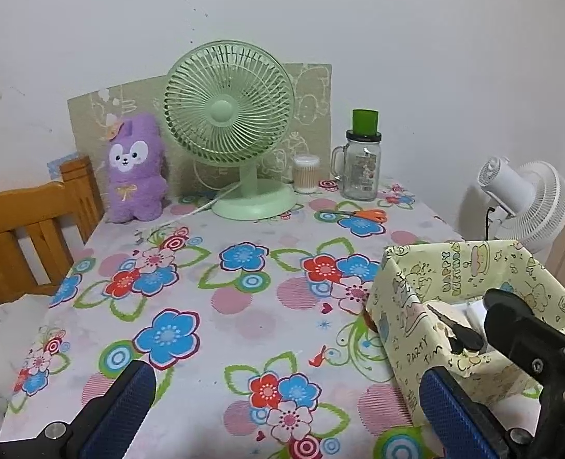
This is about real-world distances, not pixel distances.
The Euclidean distance from the spot at x=533, y=195 to the spot at x=438, y=52 measures 17.6 inches.
The Euclidean distance from the spot at x=415, y=457 to the spot at x=464, y=84 measures 34.0 inches.
The Euclidean distance from the spot at x=469, y=200 to the spot at x=427, y=283 measures 28.2 inches.
The spot at x=427, y=283 appears at a camera distance of 13.0 inches.
From the viewpoint of this photo, the spot at x=282, y=163 is 29.2 inches away.
Relative to the camera, the spot at x=438, y=52 is deeper than the spot at x=415, y=457 by 17.7 inches.
Between the spot at x=469, y=200 and the spot at x=533, y=195, the greater distance from the camera belongs to the spot at x=469, y=200.
The camera sees the spot at x=464, y=84 at a depth of 27.6 inches.
